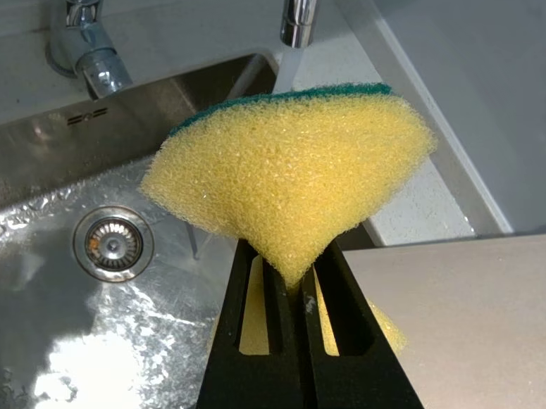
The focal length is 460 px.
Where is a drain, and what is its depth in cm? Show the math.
Location: (113, 236)
Edges: (74, 244), (153, 244)
Apparent size = 153 - 74 = 79 px
Actual size ≈ 10.8 cm
Distance from the camera = focal length × actual size / apparent size = 460 × 10.8 / 79 = 62.9 cm
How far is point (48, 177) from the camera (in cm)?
59.4
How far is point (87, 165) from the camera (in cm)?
62.3
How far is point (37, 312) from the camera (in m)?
0.578
